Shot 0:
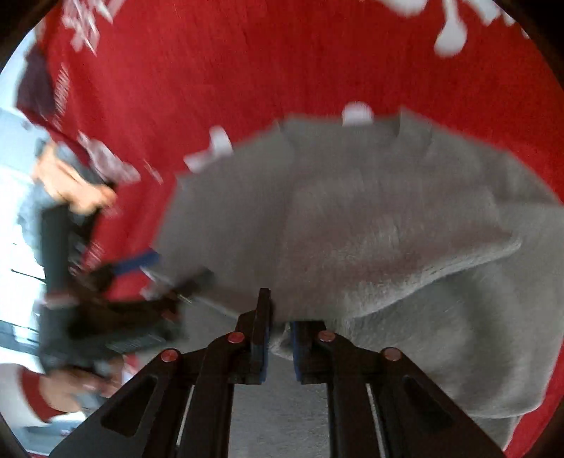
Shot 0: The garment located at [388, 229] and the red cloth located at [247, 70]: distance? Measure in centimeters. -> Taking depth into account, the garment located at [388, 229] and the red cloth located at [247, 70] are 20.5cm apart.
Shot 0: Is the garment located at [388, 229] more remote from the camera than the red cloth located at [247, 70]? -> no
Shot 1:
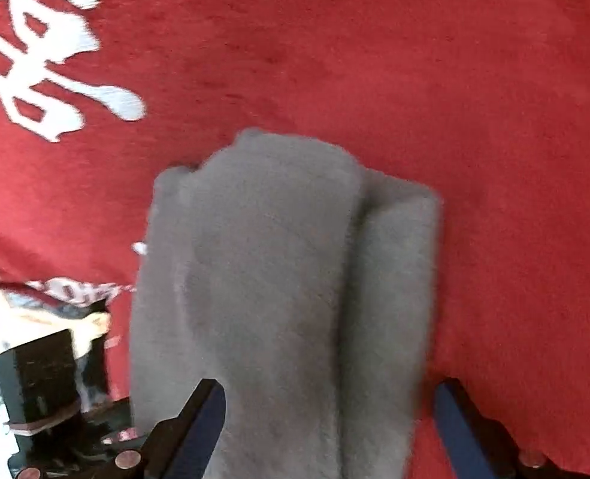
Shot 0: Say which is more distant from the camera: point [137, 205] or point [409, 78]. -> Between point [137, 205] and point [409, 78], the one lying at greater depth is point [137, 205].
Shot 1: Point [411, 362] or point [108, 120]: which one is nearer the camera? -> Measured from the camera, the closer of point [411, 362] and point [108, 120] is point [411, 362].
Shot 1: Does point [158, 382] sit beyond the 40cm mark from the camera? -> no
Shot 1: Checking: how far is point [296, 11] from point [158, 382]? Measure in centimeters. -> Point [158, 382] lies at a distance from point [296, 11] of about 23.7cm.
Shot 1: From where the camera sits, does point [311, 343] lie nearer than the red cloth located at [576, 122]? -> no
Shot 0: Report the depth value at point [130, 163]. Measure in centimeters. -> Point [130, 163] is at a depth of 49.0cm.
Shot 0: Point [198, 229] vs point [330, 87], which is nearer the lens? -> Checking point [198, 229] against point [330, 87], the one with less depth is point [330, 87].
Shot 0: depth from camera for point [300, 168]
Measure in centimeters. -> The scene depth at point [300, 168] is 20.4cm.
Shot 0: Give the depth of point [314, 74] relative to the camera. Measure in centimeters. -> The range from the camera to point [314, 74] is 16.1cm.
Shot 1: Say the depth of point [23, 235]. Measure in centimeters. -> From where the picture was taken, point [23, 235] is about 48.7cm away.
